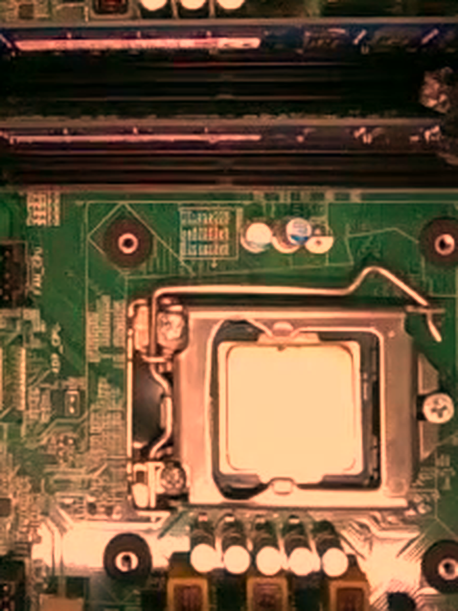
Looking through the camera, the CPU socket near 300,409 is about 8 inches away.
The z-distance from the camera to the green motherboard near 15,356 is 8 inches.
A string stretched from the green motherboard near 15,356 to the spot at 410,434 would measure 4 inches.
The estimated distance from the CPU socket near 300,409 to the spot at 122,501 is 2 inches.
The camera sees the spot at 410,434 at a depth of 8 inches.
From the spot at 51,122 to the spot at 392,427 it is 4 inches.
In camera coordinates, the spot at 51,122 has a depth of 7 inches.
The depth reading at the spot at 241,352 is 8 inches.
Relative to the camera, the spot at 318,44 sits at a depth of 7 inches.
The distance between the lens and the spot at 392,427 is 8 inches.
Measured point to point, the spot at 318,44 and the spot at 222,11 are 1 inch apart.
